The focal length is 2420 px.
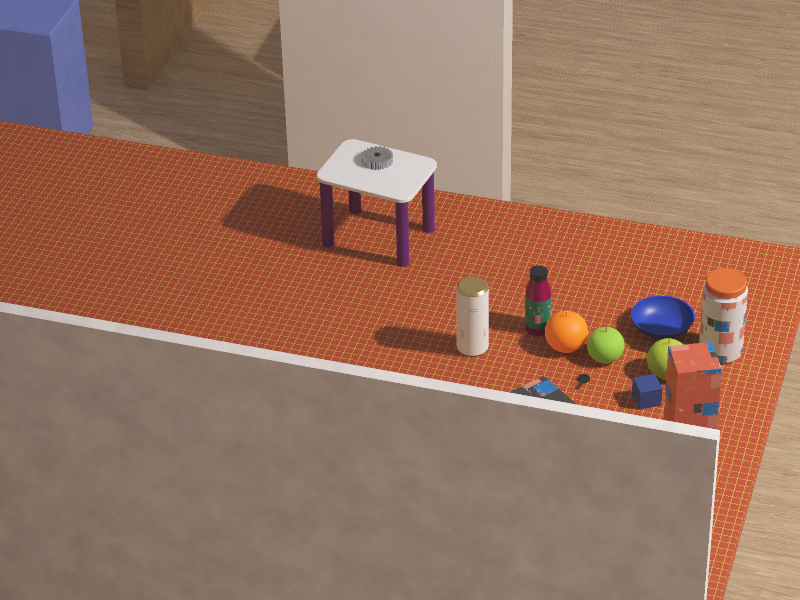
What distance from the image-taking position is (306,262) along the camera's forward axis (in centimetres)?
426.6

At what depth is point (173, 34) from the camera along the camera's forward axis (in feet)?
20.078

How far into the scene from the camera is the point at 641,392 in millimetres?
3914

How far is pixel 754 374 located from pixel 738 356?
4.4 cm

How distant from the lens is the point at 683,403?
3725mm

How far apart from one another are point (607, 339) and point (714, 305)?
18.5 centimetres

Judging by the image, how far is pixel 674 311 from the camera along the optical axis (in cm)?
412.0

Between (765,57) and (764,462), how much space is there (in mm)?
1527

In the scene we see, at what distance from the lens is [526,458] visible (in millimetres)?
3195

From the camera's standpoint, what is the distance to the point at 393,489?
3.302 meters

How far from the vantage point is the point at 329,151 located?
18.077ft

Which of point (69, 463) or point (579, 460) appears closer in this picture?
point (579, 460)

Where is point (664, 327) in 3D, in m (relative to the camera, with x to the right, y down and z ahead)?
(0.447, 0.047, 4.096)

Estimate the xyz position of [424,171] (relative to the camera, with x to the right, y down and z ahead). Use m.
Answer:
(0.043, -0.224, 4.222)

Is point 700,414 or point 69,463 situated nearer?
point 69,463

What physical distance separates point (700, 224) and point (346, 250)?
1469 millimetres

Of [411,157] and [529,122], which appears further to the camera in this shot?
[529,122]

